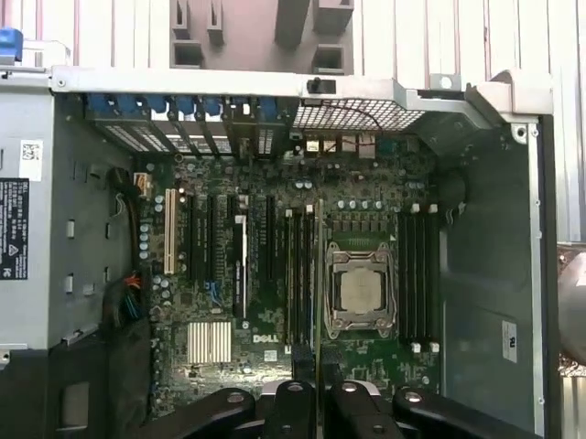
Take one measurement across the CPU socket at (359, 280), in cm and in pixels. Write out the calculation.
Physical size: about 8.2 cm
Edges: (359, 251), (359, 329)
Size in the image = 329 - 251 = 78 px
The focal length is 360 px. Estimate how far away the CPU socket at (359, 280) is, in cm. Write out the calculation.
Depth = focal length * physical size / size in the image = 360 * 8.2 / 78 = 37.8 cm
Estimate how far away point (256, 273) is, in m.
0.38
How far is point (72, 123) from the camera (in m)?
0.25
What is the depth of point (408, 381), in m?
0.39
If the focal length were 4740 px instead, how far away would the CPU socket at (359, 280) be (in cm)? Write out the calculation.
Depth = focal length * physical size / size in the image = 4740 * 8.2 / 78 = 498.3 cm
